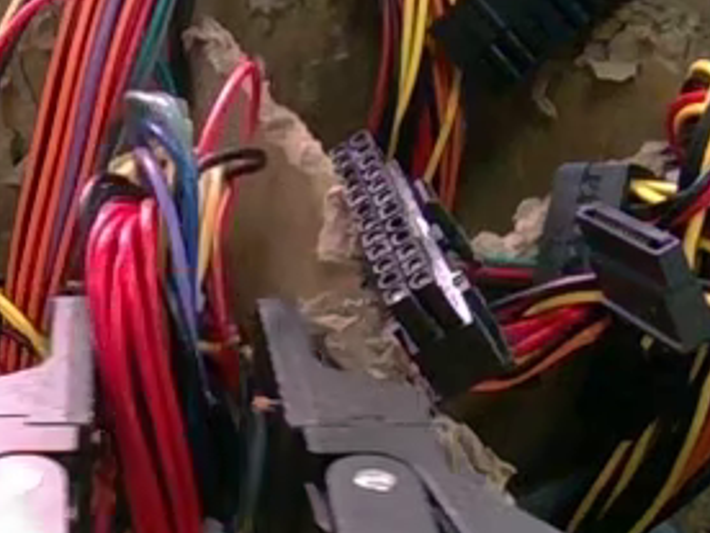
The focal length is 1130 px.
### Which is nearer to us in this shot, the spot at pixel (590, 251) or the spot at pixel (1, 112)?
spot at pixel (590, 251)

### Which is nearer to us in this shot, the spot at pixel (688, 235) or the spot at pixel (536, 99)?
spot at pixel (688, 235)

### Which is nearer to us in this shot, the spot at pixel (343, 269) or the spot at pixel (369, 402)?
spot at pixel (369, 402)

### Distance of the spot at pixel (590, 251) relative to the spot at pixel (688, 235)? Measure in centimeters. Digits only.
1.4

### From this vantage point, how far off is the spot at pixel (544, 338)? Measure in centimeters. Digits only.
19.9

